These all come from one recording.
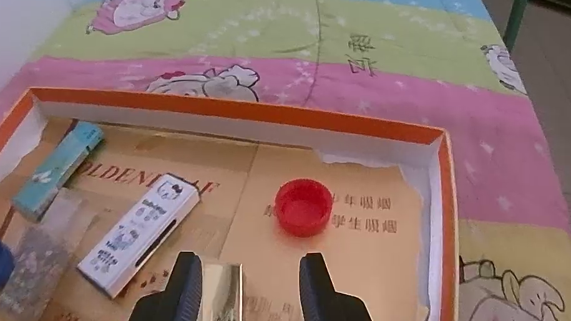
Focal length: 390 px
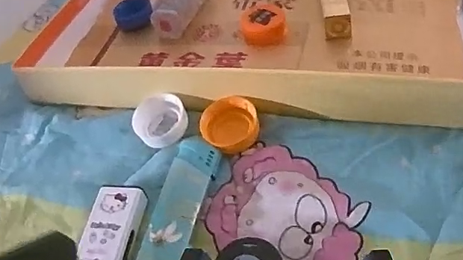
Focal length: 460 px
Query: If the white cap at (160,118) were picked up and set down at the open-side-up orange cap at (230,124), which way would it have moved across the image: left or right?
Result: Right.
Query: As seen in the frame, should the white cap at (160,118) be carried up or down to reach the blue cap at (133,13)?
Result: Up.
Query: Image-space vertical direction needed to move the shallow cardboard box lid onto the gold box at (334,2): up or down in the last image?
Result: Up.
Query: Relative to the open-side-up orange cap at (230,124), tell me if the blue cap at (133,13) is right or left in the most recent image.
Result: Left.
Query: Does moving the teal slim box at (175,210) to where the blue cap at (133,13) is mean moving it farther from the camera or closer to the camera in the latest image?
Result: Farther.
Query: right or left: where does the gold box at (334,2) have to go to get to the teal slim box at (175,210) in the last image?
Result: Left.
